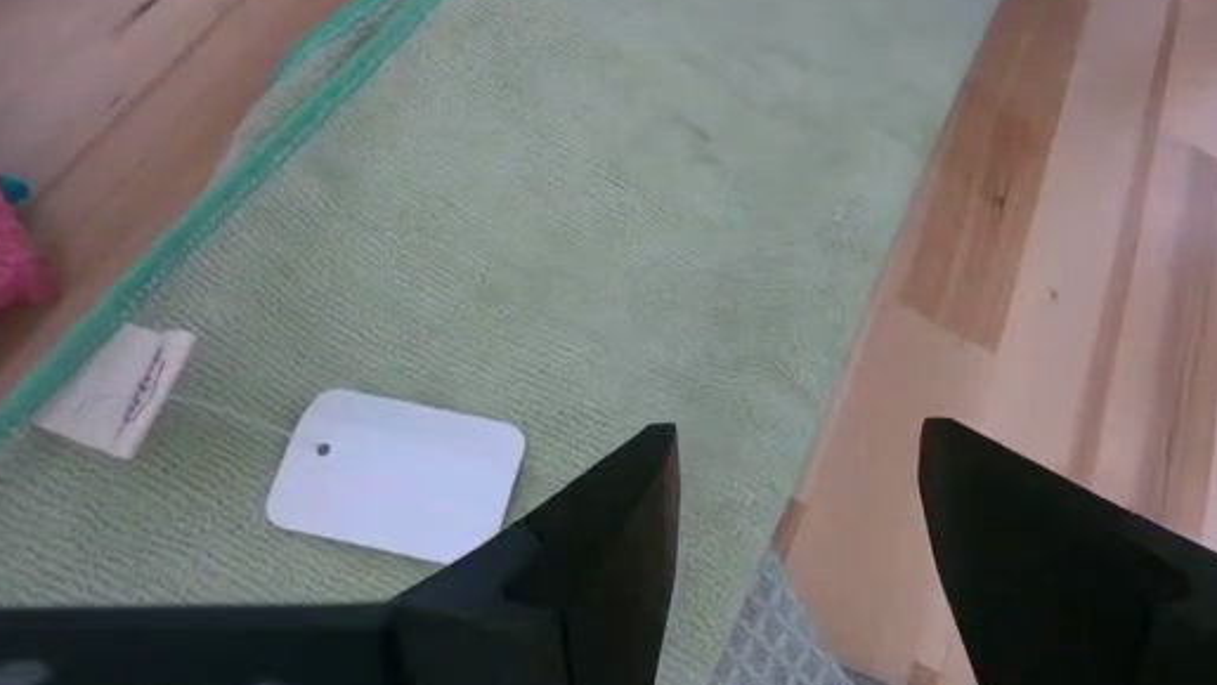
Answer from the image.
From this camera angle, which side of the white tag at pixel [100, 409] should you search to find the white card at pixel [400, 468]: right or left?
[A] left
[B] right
B
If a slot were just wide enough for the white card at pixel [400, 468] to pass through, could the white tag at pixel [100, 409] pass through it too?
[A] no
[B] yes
B
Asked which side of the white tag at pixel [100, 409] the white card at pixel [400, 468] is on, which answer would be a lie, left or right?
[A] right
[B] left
B
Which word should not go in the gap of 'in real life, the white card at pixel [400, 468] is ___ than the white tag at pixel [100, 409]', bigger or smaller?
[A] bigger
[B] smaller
B
